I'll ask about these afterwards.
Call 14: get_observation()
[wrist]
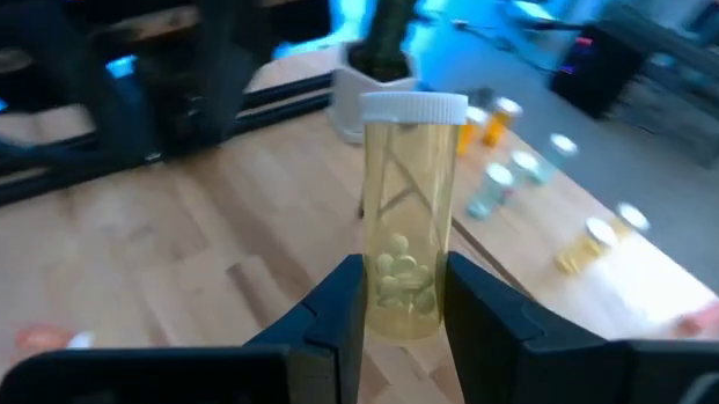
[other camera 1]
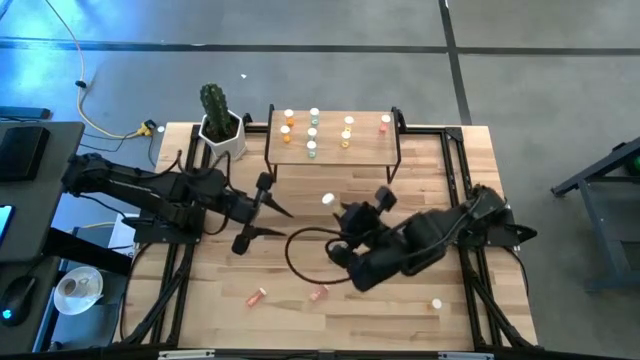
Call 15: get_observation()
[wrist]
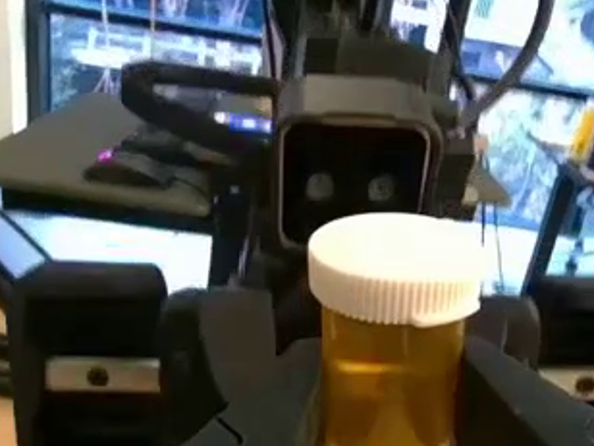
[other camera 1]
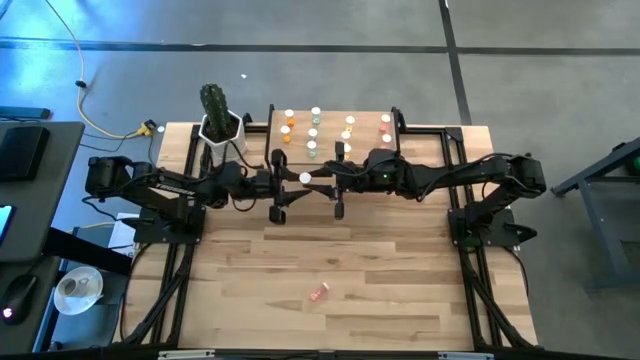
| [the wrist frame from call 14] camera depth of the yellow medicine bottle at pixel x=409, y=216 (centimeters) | 9.4 |
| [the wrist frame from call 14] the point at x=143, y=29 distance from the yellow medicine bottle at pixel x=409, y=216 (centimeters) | 18.2 |
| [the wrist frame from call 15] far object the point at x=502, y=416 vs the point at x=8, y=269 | point at x=8, y=269 |
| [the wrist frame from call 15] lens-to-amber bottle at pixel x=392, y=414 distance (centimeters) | 9.0 |
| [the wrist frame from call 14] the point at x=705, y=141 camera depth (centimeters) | 263.1 |
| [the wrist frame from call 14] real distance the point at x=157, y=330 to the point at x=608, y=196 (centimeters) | 231.8 |
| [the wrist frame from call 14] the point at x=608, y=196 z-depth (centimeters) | 205.9 |
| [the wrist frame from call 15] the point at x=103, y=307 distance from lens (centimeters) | 17.3 |
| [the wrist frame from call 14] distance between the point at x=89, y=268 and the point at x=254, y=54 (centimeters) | 38.9 |
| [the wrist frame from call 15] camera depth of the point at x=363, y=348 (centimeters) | 8.7 |
